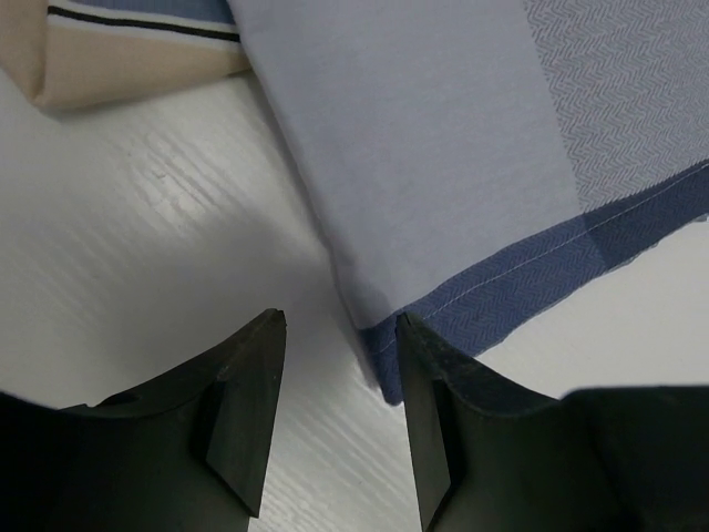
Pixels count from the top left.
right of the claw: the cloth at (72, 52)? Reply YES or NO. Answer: NO
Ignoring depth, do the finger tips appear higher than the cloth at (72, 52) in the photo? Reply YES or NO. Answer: NO.
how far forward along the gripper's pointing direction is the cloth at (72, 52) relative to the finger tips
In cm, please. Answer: It's 5.0 cm.
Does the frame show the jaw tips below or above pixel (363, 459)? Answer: In the frame, the jaw tips are above pixel (363, 459).
